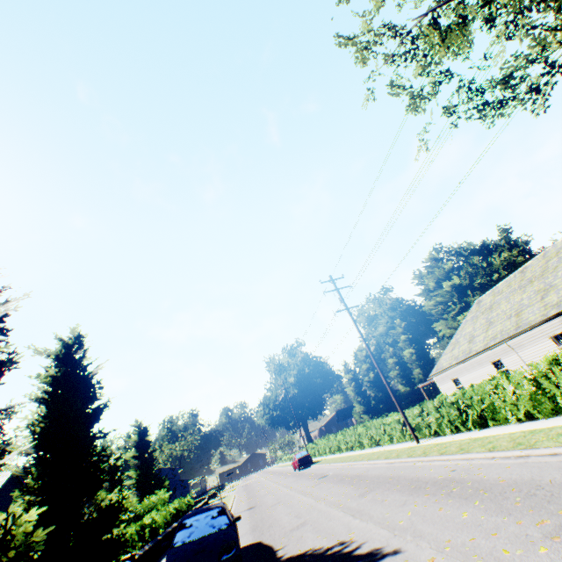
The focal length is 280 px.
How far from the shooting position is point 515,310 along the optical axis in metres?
20.5

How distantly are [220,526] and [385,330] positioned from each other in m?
60.8

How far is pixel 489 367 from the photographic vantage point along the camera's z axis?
2188 cm

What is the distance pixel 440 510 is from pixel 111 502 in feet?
38.1

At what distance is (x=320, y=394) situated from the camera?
2697 inches

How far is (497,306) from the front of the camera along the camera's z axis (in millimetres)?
23141

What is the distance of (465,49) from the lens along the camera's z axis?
12102 millimetres

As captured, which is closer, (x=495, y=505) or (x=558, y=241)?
(x=495, y=505)

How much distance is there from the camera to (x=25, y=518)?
7.00 m

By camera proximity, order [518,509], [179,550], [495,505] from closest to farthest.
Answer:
[518,509] < [495,505] < [179,550]

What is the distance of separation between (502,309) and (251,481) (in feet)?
162

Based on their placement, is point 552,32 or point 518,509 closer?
point 518,509

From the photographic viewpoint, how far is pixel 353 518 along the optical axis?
8227 mm

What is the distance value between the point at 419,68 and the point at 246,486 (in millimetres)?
51158

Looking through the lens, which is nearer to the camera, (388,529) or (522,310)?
(388,529)

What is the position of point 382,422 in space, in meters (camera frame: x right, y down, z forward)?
(7.95, 11.11, 22.02)

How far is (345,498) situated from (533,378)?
8.28 meters

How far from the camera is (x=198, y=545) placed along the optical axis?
7242mm

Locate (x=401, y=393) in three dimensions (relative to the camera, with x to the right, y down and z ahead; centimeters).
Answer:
(2237, 2091, 5206)

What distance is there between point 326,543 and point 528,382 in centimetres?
891

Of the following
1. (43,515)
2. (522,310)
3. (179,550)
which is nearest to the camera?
(179,550)

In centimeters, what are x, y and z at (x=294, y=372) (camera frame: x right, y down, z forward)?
(301, 2032, 6222)

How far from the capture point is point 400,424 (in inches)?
783
